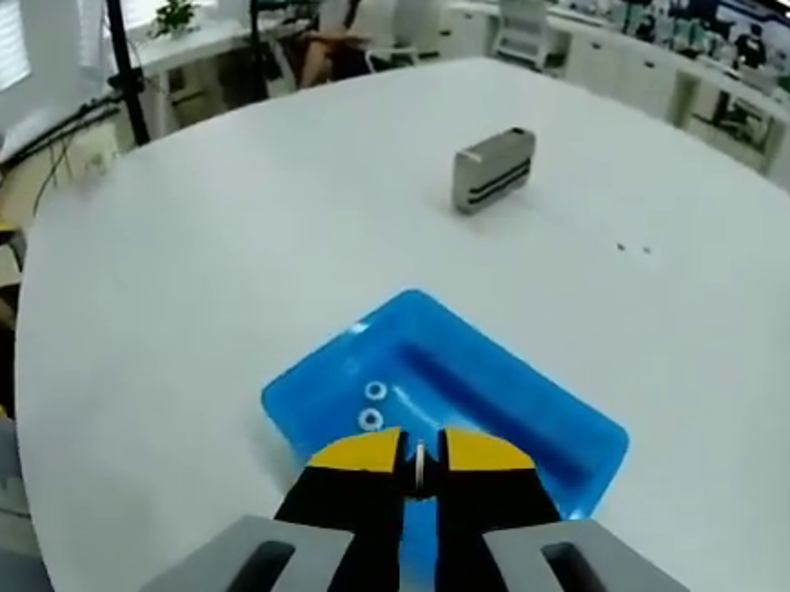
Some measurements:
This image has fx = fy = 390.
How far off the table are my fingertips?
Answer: The fingertips are 10.6 cm off the table.
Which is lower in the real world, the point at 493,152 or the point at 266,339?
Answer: The one that's lower is the point at 266,339.
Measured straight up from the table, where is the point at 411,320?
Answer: Measured up from the table, the point at 411,320 is at 3.6 cm.
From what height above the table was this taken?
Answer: The lens's height over the table is 23.4 cm.
